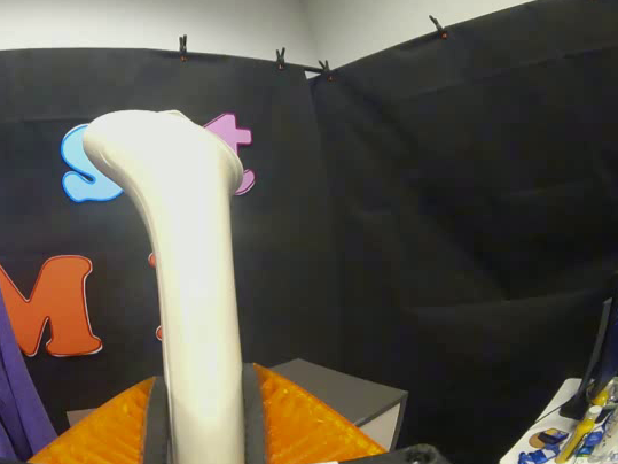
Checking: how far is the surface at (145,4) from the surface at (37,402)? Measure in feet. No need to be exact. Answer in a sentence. Between the surface at (145,4) and the surface at (37,402), the distance is 7 feet.
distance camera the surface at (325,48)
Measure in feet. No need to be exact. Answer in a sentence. From where the picture was taken, the surface at (325,48) is about 7 feet away.
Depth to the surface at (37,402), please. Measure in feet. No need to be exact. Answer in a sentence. The surface at (37,402) is at a depth of 1 foot.
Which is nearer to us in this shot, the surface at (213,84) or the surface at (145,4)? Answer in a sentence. Of the surface at (145,4) and the surface at (213,84), the one nearer the lens is the surface at (213,84).
